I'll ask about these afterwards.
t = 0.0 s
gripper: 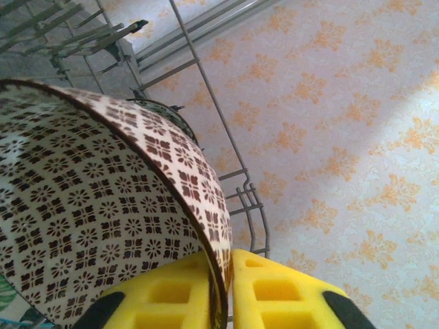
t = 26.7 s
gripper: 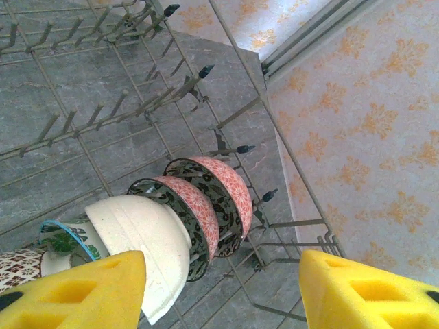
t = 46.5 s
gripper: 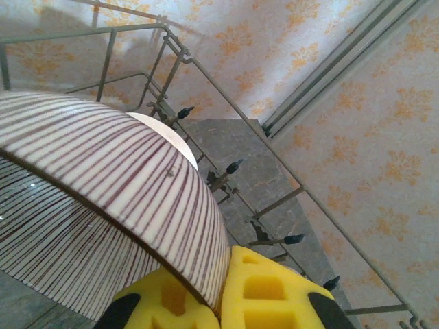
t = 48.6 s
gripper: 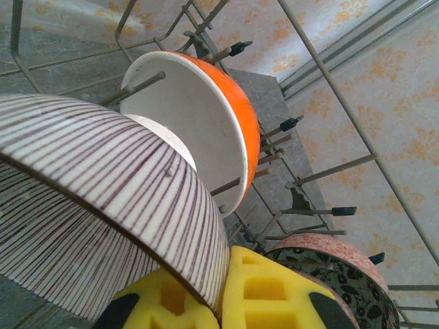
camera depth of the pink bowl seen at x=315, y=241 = 21.3 cm.
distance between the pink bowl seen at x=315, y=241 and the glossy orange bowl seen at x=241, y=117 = 12.7 cm.
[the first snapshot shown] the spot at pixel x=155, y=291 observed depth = 6.9 cm.
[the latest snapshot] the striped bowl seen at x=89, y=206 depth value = 4.5 cm.
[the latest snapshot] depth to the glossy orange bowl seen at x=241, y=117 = 14.8 cm.
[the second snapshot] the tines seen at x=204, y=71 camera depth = 30.8 cm.
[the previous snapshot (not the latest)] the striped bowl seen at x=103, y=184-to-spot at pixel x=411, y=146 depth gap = 34.5 cm.
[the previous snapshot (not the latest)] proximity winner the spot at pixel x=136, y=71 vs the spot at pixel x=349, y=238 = The spot at pixel x=349, y=238.
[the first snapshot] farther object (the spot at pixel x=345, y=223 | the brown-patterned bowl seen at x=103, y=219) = The spot at pixel x=345, y=223.
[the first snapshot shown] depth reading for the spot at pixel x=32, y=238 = 12.7 cm.
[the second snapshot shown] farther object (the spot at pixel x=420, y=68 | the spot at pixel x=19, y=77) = The spot at pixel x=420, y=68.
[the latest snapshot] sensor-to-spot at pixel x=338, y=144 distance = 49.3 cm.
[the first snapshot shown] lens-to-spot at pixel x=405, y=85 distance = 41.8 cm.
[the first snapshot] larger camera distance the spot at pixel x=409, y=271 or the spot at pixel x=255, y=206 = The spot at pixel x=409, y=271.
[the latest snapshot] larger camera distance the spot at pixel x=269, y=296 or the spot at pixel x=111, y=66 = The spot at pixel x=111, y=66.
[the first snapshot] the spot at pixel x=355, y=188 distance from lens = 43.3 cm.
